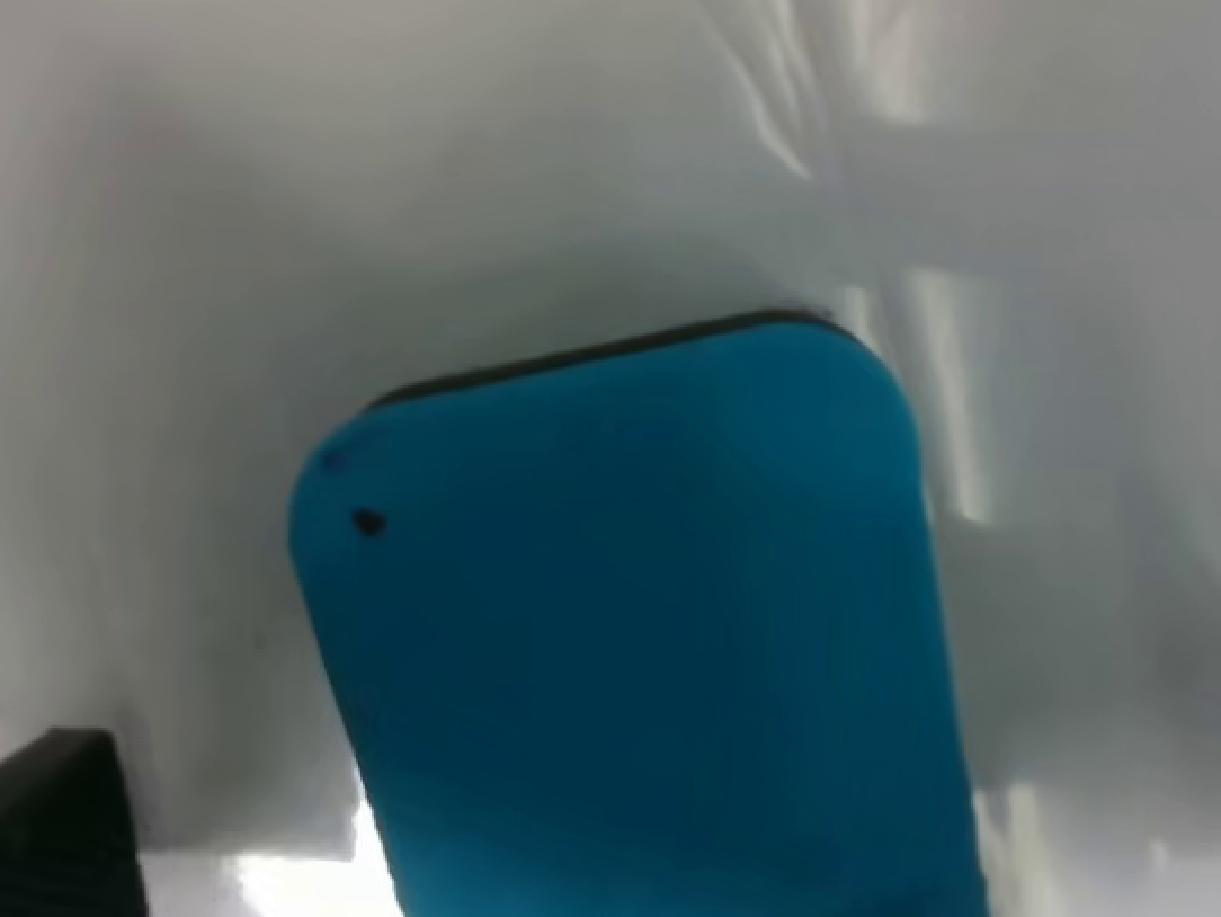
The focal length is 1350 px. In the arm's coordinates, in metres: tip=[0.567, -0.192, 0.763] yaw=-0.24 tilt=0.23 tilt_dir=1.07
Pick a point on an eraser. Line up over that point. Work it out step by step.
Eraser: pixel (634, 686)
Going straight down, the gripper lands at: (724, 861)
Offset right in the picture ~ -0.009 m
Offset up in the picture ~ 0.018 m
Picture right, in the arm's axes = (cos(yaw), sin(yaw)) = (cos(-0.24), sin(-0.24)) = (0.971, -0.238)
Picture up, in the arm's axes = (-sin(yaw), cos(yaw)) = (0.238, 0.971)
Move = offset right * picture right + offset up * picture up = -0.009 * (0.971, -0.238) + 0.018 * (0.238, 0.971) = (-0.004, 0.020) m
Goal = tip + move = (0.567, -0.192) + (-0.004, 0.020) = (0.563, -0.172) m
Length of the move = sqrt((-0.004)**2 + 0.020**2) = 0.02040 m
Lined up before moving (within 0.02 m)? 0.02040 >= 0.02, so no
